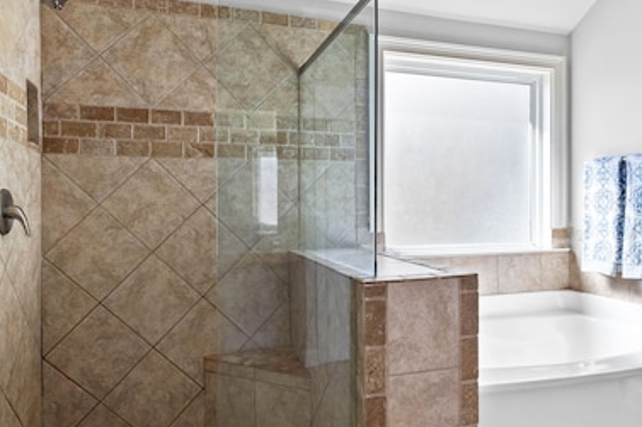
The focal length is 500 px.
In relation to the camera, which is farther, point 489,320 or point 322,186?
point 489,320

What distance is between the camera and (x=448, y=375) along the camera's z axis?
4.94ft

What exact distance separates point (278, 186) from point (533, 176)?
2.14m

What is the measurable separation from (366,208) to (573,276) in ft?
6.51

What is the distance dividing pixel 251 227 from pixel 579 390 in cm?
132

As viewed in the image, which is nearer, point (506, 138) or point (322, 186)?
point (322, 186)

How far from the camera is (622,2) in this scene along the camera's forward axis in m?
2.63

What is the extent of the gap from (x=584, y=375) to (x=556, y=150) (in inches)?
65.6

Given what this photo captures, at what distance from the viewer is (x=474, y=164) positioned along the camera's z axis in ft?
9.78

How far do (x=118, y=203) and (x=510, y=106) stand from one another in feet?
7.57

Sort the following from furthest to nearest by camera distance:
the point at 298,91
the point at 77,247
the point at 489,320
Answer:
1. the point at 489,320
2. the point at 77,247
3. the point at 298,91

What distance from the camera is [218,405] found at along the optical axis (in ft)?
5.34

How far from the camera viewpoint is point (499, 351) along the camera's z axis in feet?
8.45

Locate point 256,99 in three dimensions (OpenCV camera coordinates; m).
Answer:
(-0.19, -0.34, 1.49)

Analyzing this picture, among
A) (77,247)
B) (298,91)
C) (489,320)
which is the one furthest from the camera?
(489,320)

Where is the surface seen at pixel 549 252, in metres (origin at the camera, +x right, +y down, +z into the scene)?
(1.39, 0.24, 2.96)

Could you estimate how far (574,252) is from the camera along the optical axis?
2.98 meters

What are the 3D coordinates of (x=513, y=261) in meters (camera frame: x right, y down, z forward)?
(1.14, 0.28, 2.89)

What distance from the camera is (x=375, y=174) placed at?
1654 mm

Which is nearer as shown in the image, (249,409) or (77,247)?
(249,409)

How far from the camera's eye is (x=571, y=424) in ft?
5.76

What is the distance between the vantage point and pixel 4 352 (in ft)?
5.82

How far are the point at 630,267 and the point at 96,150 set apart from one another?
2.67 meters
